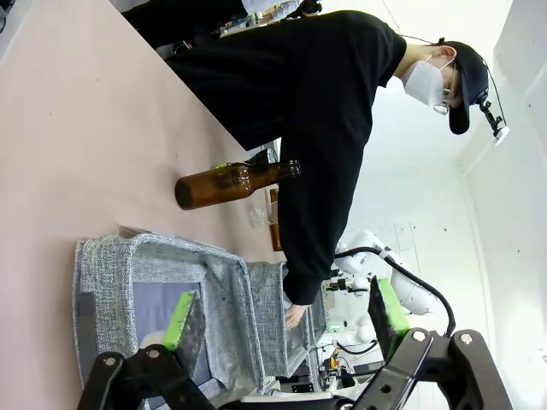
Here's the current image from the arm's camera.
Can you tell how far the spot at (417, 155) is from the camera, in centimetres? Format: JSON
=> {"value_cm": 341}
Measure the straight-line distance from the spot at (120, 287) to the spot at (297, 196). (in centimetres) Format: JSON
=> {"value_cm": 41}
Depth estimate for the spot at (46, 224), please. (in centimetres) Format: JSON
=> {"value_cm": 23}
